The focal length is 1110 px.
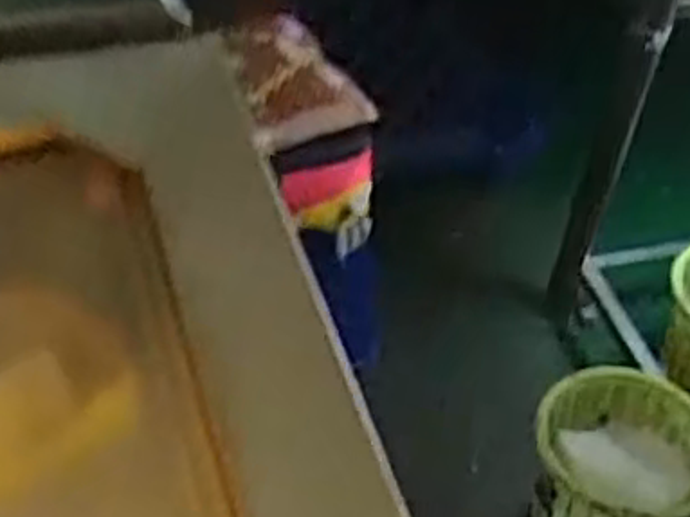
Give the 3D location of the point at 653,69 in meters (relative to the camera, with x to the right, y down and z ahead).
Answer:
(0.472, -0.289, 1.721)

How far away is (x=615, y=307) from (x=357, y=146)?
569 millimetres

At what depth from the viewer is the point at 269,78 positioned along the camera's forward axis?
1585 millimetres

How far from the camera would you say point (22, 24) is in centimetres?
73.3

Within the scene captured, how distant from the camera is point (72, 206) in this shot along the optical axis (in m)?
0.687

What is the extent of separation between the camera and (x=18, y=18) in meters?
0.733

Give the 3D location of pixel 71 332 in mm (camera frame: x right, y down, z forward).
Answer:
(-190, 51, 770)

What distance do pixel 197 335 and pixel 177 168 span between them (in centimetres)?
11.2

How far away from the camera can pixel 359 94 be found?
63.20 inches

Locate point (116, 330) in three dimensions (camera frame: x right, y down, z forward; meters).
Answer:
(-0.160, 0.051, 0.776)

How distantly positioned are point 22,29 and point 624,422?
1.148 metres

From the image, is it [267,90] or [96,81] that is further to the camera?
[267,90]

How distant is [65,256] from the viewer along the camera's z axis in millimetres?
721

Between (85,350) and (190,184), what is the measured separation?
0.525 ft

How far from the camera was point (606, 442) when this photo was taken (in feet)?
5.342

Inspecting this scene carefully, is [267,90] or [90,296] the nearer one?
[90,296]

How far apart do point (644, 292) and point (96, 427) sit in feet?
4.161

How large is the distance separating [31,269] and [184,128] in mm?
138

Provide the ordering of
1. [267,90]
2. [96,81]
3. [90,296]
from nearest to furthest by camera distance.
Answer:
1. [96,81]
2. [90,296]
3. [267,90]

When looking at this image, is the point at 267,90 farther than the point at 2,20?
Yes

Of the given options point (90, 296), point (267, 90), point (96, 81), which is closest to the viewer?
point (96, 81)

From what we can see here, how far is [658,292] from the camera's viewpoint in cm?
180.2

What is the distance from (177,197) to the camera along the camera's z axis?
2.332 ft
